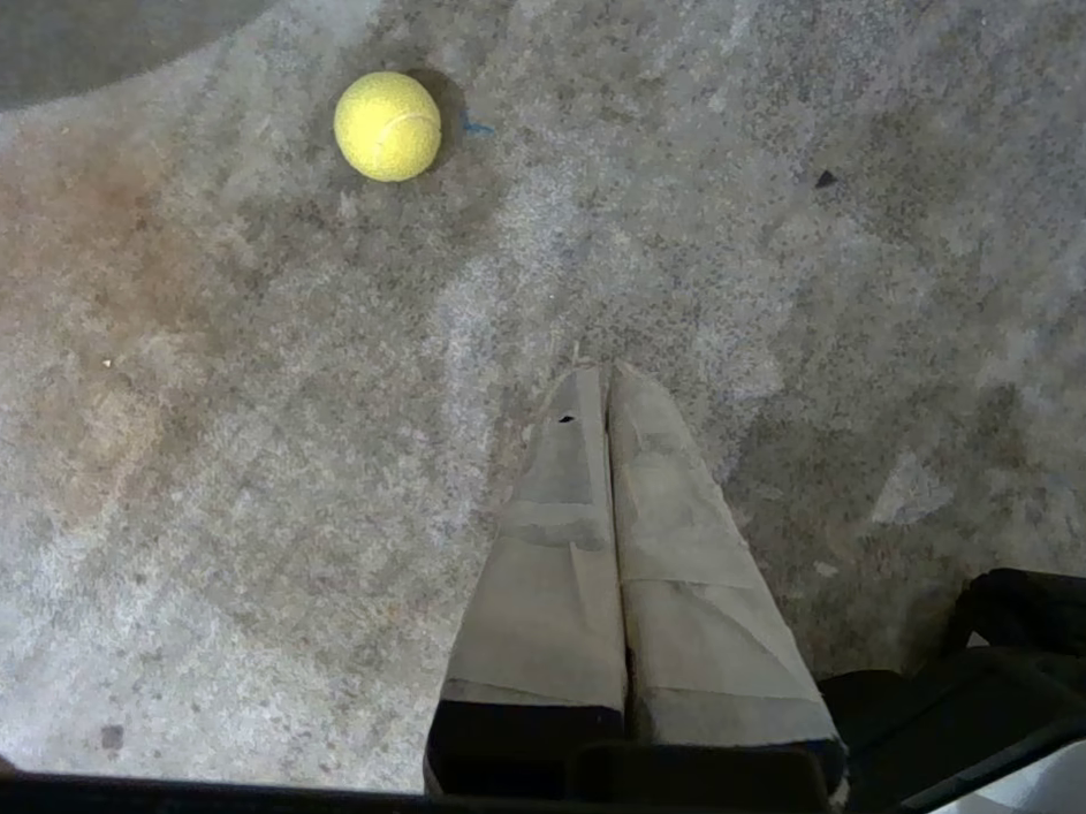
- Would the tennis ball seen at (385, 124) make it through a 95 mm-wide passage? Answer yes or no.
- Yes
